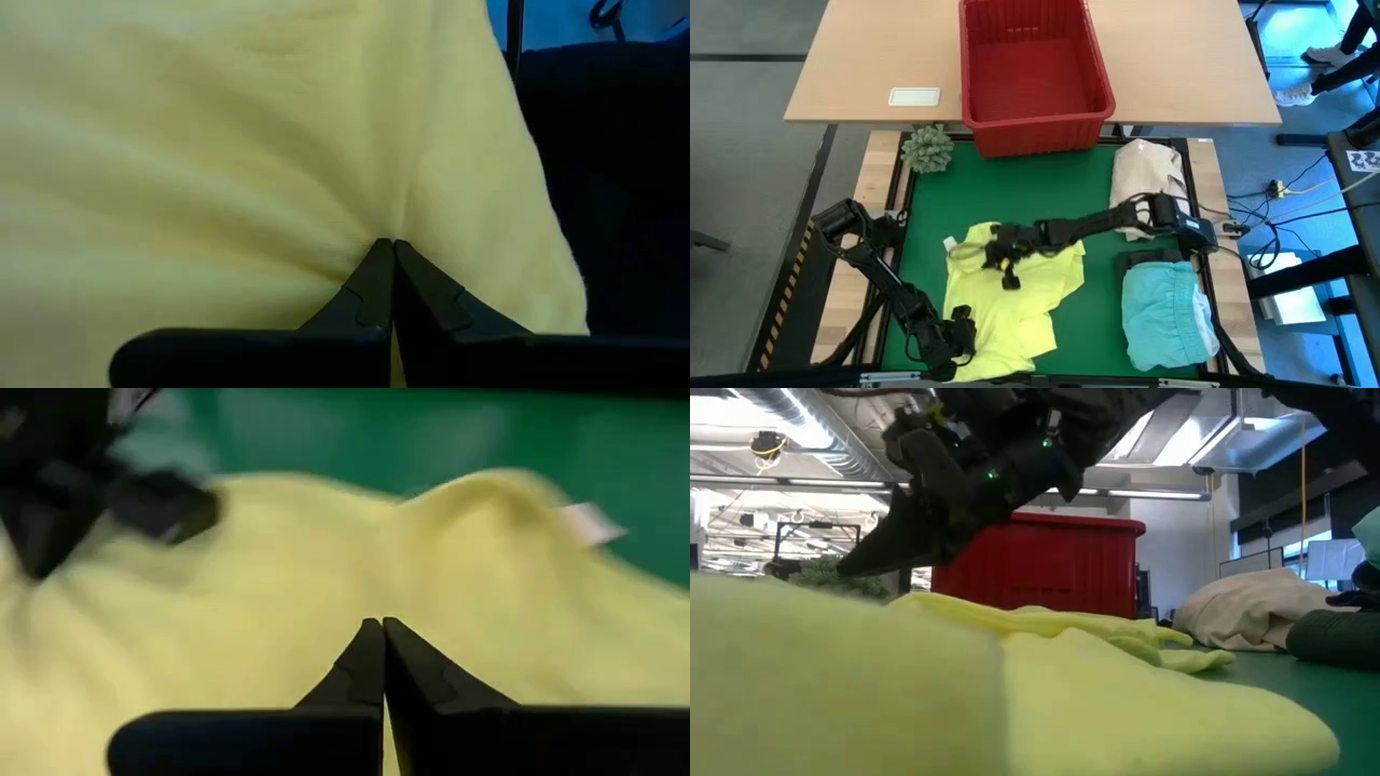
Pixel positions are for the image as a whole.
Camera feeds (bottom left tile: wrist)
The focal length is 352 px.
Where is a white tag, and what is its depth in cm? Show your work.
Pixel: (587, 522)
Edges: (565, 506), (609, 541)
Size in pixels = √((609 − 565)² + (541 − 506)²) = 56 px
Physical size ≈ 3.2 cm
Distance = focal length × physical size / size in pixels = 352 × 3.2 / 56 = 20.1 cm
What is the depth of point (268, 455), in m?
0.282
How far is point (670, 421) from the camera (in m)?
0.262
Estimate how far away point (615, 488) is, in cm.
22.7
